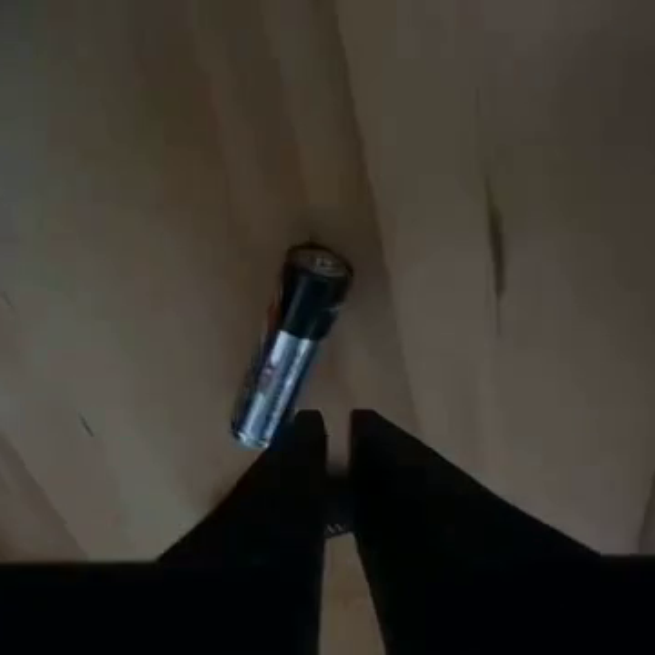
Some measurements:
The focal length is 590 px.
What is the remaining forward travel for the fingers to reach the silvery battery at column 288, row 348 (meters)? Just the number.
0.016

